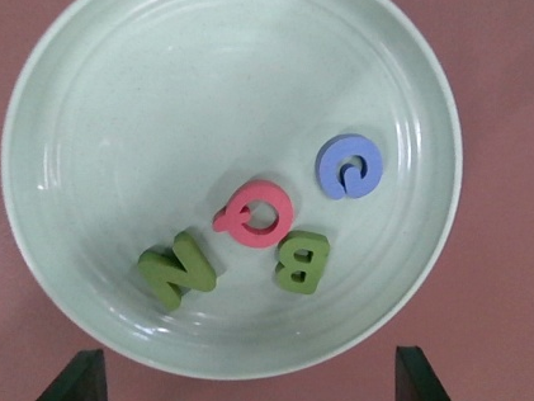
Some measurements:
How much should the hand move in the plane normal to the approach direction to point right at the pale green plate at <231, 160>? Left 1.3 centimeters and up 5.9 centimeters
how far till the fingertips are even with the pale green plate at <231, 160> 7.6 centimeters
